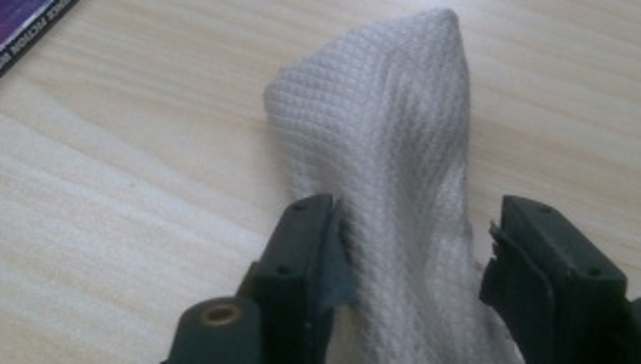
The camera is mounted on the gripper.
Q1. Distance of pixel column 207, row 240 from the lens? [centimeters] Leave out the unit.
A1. 13

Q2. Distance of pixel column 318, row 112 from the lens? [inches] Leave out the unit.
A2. 4

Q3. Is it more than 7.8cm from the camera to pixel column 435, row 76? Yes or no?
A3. yes

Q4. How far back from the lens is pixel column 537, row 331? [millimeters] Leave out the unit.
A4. 72

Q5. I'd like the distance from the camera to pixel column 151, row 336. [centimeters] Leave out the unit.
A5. 12

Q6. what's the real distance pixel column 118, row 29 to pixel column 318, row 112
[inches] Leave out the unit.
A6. 4

